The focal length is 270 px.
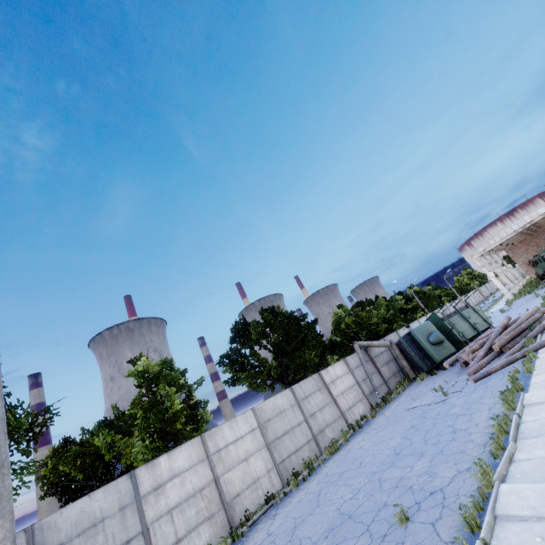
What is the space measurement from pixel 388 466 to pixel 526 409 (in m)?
4.65

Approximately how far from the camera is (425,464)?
27.2ft

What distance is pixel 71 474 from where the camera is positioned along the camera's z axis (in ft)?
40.9

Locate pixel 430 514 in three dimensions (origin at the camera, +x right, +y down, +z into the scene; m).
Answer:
(3.54, 5.42, 6.10)

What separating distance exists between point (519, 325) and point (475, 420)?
11.2m

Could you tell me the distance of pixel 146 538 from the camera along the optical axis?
30.8 ft

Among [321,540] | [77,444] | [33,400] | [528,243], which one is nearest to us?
[321,540]

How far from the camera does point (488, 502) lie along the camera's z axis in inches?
219

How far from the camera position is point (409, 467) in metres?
8.64

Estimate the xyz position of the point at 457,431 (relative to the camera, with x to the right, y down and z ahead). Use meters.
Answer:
(6.30, 5.40, 9.27)

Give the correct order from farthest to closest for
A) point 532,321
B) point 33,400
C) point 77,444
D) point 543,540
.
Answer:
1. point 33,400
2. point 532,321
3. point 77,444
4. point 543,540

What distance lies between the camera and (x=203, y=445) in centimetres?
1198

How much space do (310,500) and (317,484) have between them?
126 cm

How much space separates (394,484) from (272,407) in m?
7.70

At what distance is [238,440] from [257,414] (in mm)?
1601

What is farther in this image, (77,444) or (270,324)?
(270,324)

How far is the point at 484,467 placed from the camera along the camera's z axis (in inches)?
240

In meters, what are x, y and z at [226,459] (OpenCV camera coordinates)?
(-2.07, 8.33, 12.15)

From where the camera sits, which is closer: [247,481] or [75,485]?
[247,481]

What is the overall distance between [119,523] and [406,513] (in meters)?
9.34

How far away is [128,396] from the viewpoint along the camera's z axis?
77250mm

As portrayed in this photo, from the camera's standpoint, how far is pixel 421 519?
20.1 feet

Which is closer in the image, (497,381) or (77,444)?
(497,381)
